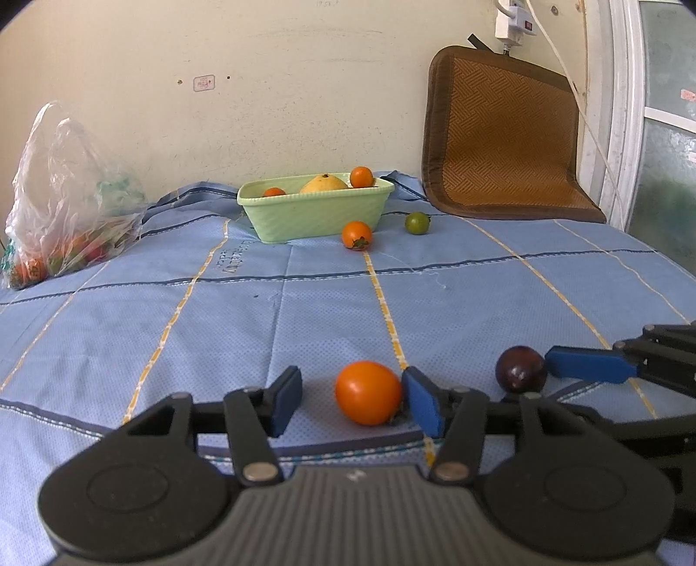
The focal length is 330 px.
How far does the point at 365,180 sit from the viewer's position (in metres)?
0.387

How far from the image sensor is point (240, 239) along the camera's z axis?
342 mm

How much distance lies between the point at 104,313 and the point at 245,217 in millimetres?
223

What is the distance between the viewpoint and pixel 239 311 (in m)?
0.223

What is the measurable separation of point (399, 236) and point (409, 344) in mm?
176

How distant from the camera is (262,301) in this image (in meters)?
0.235

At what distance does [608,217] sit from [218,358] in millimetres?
739

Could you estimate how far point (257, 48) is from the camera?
35.0cm

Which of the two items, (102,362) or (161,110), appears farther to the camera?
(161,110)

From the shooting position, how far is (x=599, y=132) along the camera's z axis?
0.472 meters

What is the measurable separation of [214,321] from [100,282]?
18.0 cm

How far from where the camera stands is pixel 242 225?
0.369 meters

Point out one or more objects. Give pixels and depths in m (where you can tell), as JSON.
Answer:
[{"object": "light green basket", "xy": [319, 211], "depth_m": 0.316}, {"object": "plum", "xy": [520, 369], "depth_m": 0.146}, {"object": "white power cord", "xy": [561, 61]}, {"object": "orange tomato", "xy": [356, 235], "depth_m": 0.298}, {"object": "brown woven mat", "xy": [504, 139], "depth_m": 0.475}]

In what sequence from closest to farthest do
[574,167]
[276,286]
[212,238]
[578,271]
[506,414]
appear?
[506,414] < [276,286] < [578,271] < [212,238] < [574,167]

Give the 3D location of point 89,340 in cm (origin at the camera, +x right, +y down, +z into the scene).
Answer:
(-20.6, 3.1, 18.6)

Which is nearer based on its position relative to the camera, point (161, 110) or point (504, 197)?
point (161, 110)

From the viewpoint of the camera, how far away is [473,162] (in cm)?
49.5

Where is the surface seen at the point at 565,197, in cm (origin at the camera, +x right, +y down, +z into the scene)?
(39.8, -19.6, 50.2)
